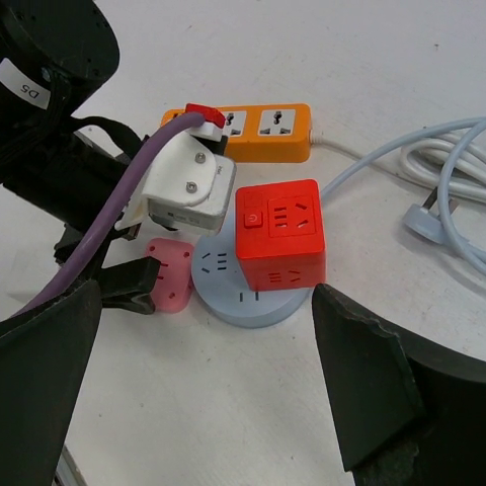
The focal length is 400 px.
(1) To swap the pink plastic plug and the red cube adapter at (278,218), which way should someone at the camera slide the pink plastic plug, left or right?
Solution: right
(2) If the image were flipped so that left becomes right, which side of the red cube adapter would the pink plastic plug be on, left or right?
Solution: right
